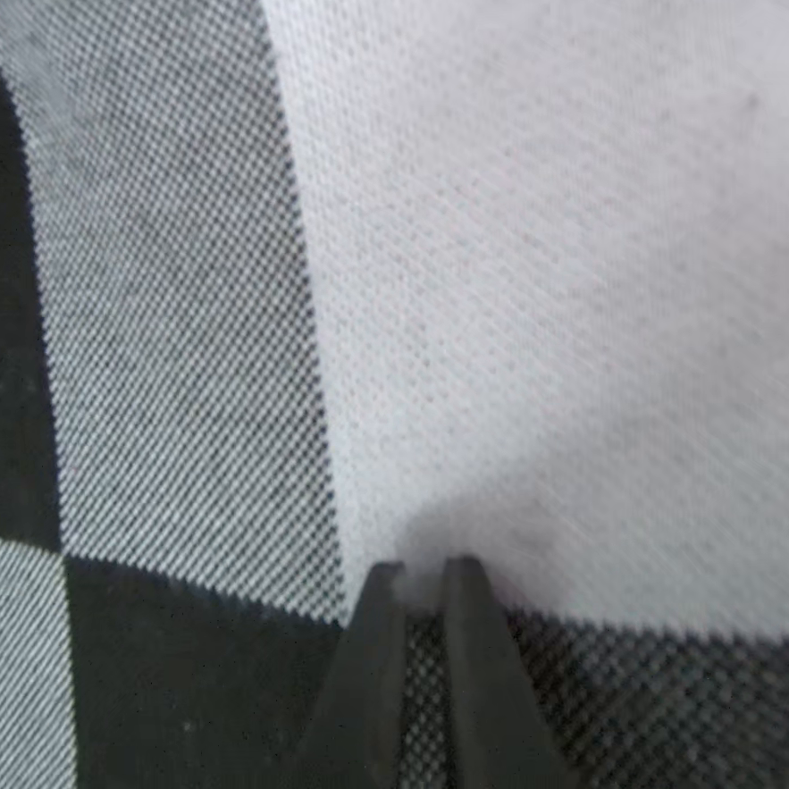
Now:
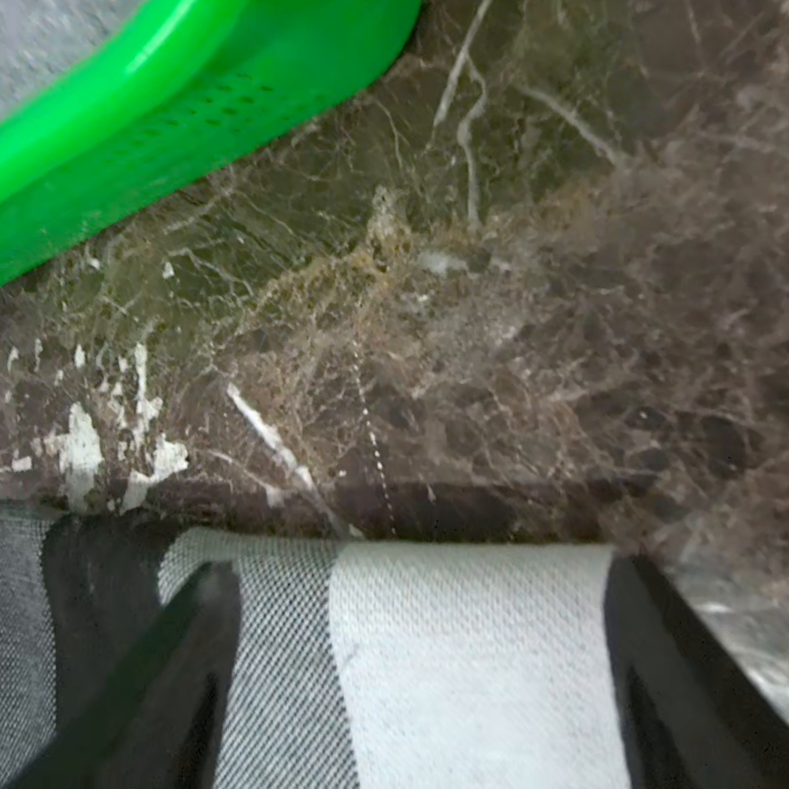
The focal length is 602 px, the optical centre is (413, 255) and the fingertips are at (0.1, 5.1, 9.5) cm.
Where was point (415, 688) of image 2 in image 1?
out of view
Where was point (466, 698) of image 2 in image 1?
out of view
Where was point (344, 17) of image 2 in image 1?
out of view
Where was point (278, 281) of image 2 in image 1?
out of view
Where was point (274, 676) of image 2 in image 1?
[156, 42]
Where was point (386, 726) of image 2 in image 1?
[336, 40]
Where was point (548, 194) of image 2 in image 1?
out of view
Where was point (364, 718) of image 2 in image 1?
[298, 47]
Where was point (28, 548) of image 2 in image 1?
out of view
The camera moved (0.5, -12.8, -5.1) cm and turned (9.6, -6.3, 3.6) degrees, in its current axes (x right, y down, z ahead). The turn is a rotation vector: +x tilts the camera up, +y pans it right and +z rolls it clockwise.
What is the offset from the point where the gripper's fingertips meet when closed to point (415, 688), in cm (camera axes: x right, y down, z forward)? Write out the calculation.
Same point in image 1: out of view, so can't triangulate
Depth by eye ≈ 15.2 cm
Right of the camera ≈ 0.0 cm
Down from the camera ≈ 10.2 cm
From the fingertips = (right, down, depth) - fingertips = (0.0, 10.2, 15.2) - (0.1, 5.1, 9.5) = (-0.1, 5.1, 5.7) cm
Between the fingers? no
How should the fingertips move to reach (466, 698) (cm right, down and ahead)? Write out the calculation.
Same point in image 1: out of view, so can't triangulate
Depth by eye ≈ 14.5 cm
Right of the camera ≈ 1.3 cm
Down from the camera ≈ 10.0 cm
From the fingertips = (right, down, depth) - fingertips = (1.3, 10.0, 14.5) - (0.1, 5.1, 9.5) = (1.2, 4.9, 5.0) cm
Between the fingers? no
